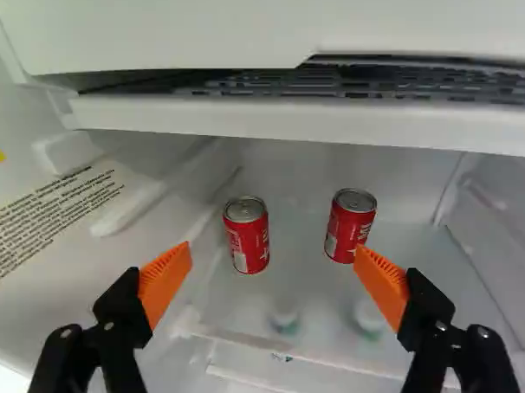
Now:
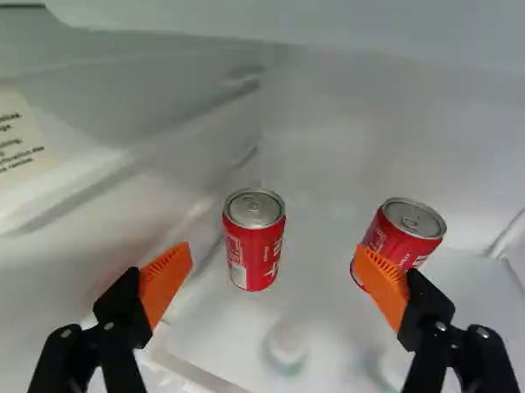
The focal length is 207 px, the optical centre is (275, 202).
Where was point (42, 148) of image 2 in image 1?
[123, 185]
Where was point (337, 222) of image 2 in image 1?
[314, 217]
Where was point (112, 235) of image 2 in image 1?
[157, 235]
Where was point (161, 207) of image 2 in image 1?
[182, 216]
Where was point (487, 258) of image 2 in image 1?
[432, 226]
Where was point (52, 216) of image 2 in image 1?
[132, 222]
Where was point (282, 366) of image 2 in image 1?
[283, 325]
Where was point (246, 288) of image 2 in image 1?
[247, 272]
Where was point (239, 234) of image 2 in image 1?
[237, 228]
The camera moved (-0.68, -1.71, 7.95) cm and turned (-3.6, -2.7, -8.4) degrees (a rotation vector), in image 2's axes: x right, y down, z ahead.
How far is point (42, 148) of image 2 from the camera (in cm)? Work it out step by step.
Same point in image 1: (123, 185)
Lens distortion: too large to triangulate
Depth: about 8.3 cm
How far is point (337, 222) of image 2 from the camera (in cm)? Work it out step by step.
Same point in image 1: (314, 217)
Lens distortion: small
Without the rotation = (314, 217) rotated by (3.6, 2.7, 8.4) degrees = (322, 210)
Parallax in x = 322 - 337 = -15 px
Pixels from centre = 322 - 275 = 47 px
Depth = (focal length * move right - pixels from centre * move ahead) / parallax = (207 * (-0.68) - 47 * 7.95) / (-15) = (-140.76 - 373.65) / (-15) = -514.41 / (-15) = 34.3 cm
